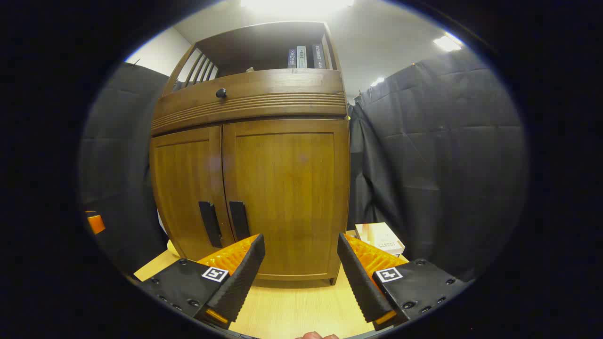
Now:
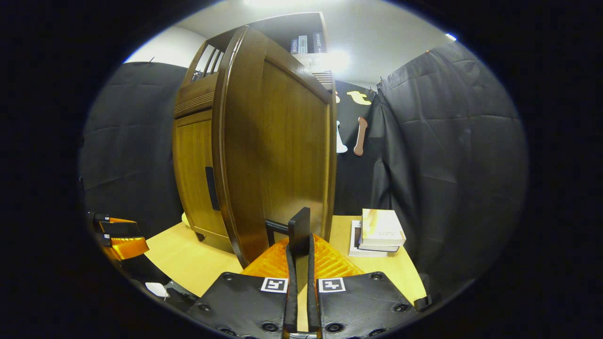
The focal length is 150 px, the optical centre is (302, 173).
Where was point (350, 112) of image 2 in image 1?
hidden
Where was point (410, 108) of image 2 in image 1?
[391, 122]
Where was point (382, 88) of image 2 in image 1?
[361, 102]
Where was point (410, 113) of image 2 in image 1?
[391, 128]
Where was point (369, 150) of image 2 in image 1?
hidden
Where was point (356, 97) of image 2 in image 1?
hidden
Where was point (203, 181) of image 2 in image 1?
[194, 215]
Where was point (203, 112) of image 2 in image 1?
[191, 130]
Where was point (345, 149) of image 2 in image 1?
hidden
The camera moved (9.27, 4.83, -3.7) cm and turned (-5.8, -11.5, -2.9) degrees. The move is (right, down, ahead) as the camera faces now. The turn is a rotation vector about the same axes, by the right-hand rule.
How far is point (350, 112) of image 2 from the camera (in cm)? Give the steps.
Match in image 1: hidden, so can't triangulate
Depth by eye ≈ 111.5 cm
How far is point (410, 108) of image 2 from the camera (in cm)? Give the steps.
Match in image 1: (391, 122)
Lens distortion: too large to triangulate
Depth by eye ≈ 77.7 cm
